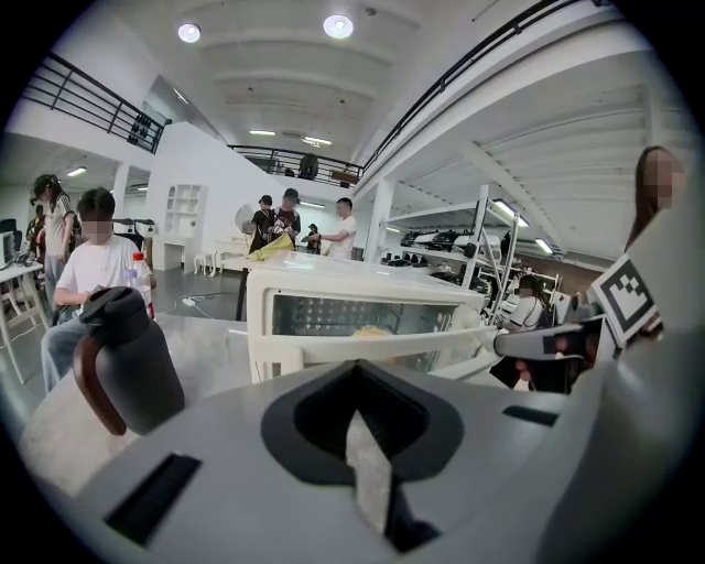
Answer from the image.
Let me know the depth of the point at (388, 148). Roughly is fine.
2.5 m
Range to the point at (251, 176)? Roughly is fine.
2.9 m
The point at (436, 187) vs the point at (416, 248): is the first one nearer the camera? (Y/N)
N
